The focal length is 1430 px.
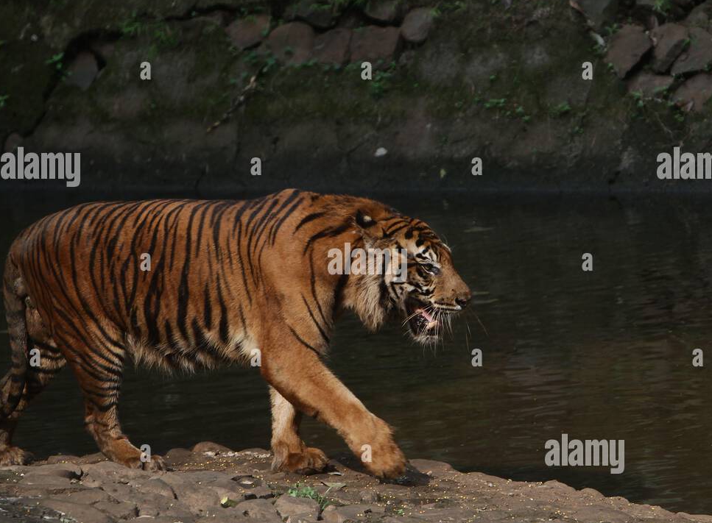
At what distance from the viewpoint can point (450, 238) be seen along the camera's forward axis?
15.1 meters

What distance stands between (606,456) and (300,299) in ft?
7.08

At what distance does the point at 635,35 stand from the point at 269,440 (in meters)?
11.5

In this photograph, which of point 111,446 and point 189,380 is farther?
point 189,380

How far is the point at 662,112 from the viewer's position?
17.6 metres

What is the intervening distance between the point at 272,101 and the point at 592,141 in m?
4.63

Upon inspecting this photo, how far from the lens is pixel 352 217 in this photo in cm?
667

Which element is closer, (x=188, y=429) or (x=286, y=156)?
(x=188, y=429)

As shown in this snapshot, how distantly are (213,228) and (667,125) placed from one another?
11.5m

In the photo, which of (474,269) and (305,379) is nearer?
(305,379)

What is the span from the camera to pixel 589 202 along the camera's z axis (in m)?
17.1

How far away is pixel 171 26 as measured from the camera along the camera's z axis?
2132 cm

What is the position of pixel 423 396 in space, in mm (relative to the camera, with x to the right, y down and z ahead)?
(435, 870, 9142)

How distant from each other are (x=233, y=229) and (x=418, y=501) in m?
1.65

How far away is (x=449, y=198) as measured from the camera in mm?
17923

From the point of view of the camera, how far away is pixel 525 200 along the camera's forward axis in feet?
57.6

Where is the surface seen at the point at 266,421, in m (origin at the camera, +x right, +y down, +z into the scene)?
(-0.55, 0.97, 8.66)

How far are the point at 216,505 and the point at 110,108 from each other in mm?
15721

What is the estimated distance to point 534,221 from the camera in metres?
16.0

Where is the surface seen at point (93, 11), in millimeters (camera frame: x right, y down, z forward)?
(-4042, -3848, 22089)

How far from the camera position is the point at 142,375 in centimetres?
1022

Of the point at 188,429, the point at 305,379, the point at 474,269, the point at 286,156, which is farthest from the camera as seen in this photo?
the point at 286,156

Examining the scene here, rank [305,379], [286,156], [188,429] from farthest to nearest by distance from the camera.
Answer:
[286,156], [188,429], [305,379]
